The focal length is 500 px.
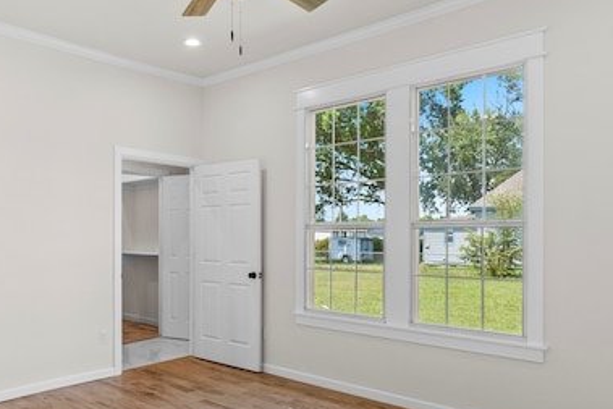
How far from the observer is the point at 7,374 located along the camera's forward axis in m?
3.80

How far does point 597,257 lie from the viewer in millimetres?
3185

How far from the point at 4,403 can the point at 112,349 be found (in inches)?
40.2

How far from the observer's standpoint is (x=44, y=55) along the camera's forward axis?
420 cm

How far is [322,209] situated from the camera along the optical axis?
4.58 metres

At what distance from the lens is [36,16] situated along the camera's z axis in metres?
3.80

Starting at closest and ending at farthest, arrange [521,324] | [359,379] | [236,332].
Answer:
[521,324]
[359,379]
[236,332]

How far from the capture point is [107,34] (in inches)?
165

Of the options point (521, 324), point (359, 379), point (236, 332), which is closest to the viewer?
point (521, 324)

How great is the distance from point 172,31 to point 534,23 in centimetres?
270

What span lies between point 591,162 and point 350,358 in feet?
7.41

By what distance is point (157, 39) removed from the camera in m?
4.33

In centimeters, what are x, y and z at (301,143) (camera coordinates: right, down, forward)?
(-6, -56, 464)

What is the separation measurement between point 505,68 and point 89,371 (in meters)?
4.18

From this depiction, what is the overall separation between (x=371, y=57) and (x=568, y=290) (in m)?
2.28

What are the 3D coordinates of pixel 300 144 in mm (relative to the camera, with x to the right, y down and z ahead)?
(-72, -542, 4645)

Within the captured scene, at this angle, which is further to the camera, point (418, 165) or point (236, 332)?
point (236, 332)

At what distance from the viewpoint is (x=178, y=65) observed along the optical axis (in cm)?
502

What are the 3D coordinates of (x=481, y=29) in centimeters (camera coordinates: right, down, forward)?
(121, -121, 370)

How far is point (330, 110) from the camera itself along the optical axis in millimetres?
4566

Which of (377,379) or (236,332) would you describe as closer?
(377,379)

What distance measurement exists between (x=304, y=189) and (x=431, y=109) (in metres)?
1.29

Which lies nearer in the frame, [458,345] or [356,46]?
[458,345]
